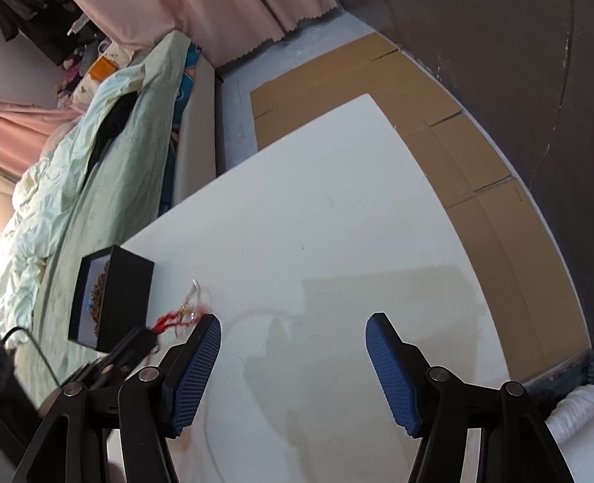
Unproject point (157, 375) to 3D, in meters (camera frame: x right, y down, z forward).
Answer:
(-0.043, 0.041, 0.071)

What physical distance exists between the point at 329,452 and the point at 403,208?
6.57 inches

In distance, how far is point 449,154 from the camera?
618 millimetres

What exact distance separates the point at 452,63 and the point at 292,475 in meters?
0.878

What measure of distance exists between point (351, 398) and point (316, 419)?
0.094 feet

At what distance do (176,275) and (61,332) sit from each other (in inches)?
15.35

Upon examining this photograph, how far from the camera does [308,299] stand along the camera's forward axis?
0.188m

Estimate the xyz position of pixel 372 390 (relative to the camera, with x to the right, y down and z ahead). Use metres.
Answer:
(0.045, 0.087, 0.144)

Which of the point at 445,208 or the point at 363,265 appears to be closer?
the point at 363,265

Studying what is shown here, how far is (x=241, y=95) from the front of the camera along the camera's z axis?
119.7cm

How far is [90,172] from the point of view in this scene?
23.45 inches

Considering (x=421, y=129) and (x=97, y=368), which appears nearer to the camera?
(x=97, y=368)

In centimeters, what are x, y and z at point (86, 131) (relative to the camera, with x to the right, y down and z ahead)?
(-60.5, -32.3, 58.9)

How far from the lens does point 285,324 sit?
0.190 meters

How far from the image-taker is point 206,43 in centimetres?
114.9

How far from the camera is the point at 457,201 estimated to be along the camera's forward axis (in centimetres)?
57.0

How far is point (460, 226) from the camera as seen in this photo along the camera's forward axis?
548 mm

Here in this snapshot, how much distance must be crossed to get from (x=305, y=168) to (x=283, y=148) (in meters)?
0.040

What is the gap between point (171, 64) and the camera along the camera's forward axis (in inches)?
32.94

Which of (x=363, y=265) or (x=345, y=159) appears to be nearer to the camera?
(x=363, y=265)

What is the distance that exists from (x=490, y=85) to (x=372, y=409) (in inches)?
26.64

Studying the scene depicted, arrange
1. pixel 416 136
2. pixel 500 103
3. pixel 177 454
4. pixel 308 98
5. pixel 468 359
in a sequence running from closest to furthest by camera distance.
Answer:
pixel 468 359 < pixel 177 454 < pixel 500 103 < pixel 416 136 < pixel 308 98

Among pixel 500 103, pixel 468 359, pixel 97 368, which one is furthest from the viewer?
pixel 500 103
